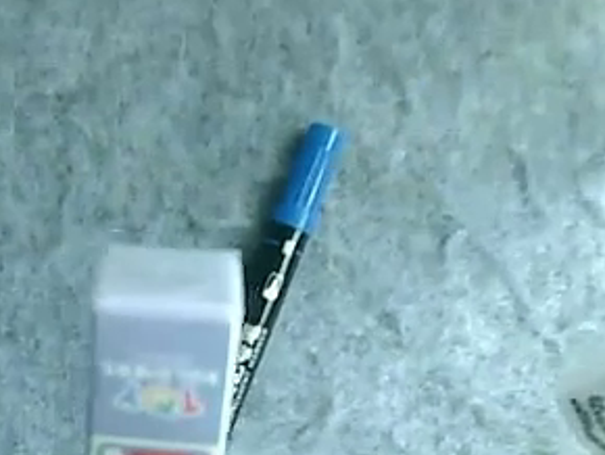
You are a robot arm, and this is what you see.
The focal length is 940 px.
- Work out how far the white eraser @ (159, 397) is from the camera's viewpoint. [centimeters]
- 10.6 centimeters.
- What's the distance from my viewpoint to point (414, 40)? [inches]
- 9.3 inches.
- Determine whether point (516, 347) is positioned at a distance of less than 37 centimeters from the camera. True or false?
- True.
